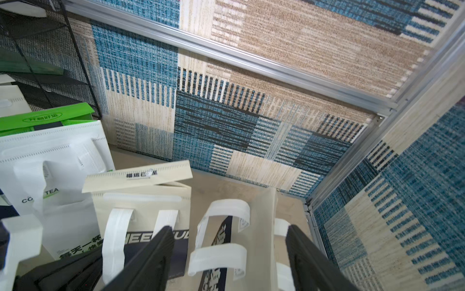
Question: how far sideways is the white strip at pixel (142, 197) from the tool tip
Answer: For the white strip at pixel (142, 197): 4.6 inches to the left.

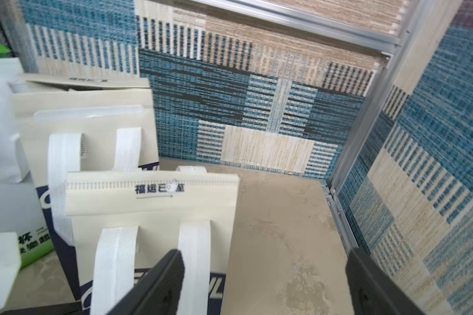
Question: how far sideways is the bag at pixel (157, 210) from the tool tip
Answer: For the bag at pixel (157, 210): 3.4 inches to the left.

